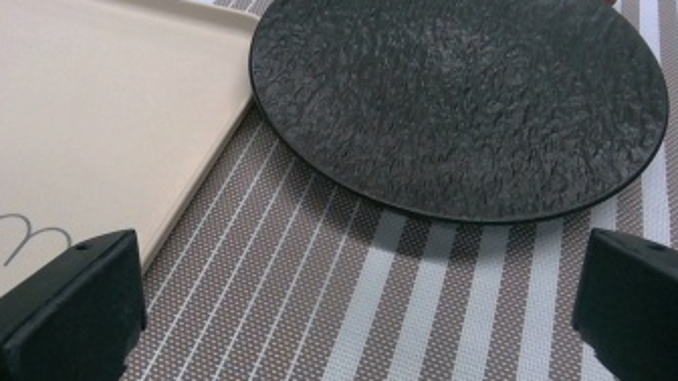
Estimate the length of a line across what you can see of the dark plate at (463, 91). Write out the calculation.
Physical size ≈ 19.8 cm
Opposite edges: (257, 99), (666, 99)
Size in pixels = 666 − 257 = 409 px
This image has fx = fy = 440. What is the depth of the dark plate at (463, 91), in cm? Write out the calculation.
Depth = focal length × physical size / size in pixels = 440 × 19.8 / 409 = 21.3 cm
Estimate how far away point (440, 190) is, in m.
0.188
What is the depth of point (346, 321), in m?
0.177
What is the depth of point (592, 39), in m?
0.241
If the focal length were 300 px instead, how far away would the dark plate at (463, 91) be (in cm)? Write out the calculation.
Depth = focal length × physical size / size in pixels = 300 × 19.8 / 409 = 14.5 cm
